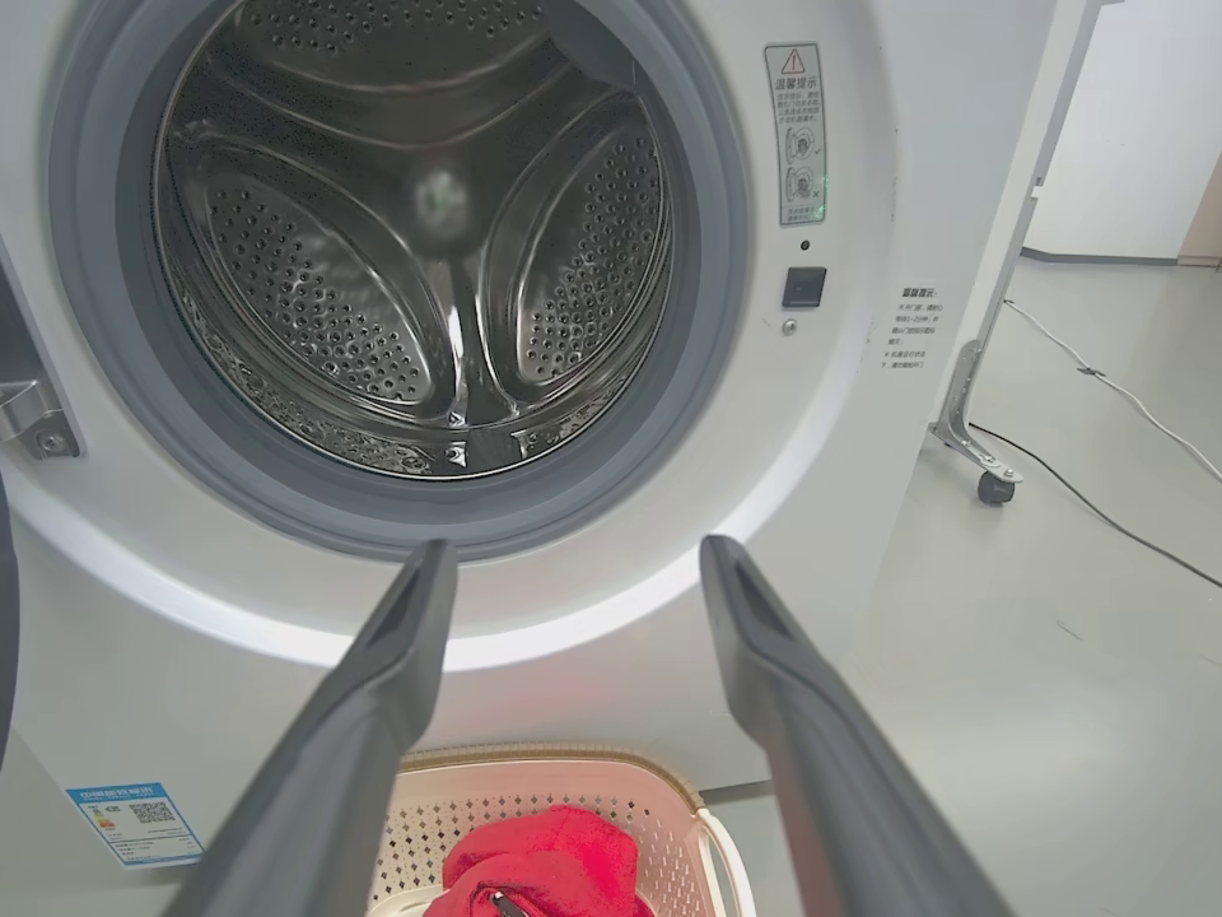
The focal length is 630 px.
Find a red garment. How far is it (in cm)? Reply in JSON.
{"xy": [553, 857], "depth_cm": 35.3}
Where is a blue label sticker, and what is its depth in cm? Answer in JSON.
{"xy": [129, 810], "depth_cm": 42.4}
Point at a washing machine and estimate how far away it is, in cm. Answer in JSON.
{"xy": [135, 454], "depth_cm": 31.9}
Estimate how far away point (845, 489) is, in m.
0.379
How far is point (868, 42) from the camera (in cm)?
26.4
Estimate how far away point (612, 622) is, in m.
0.405
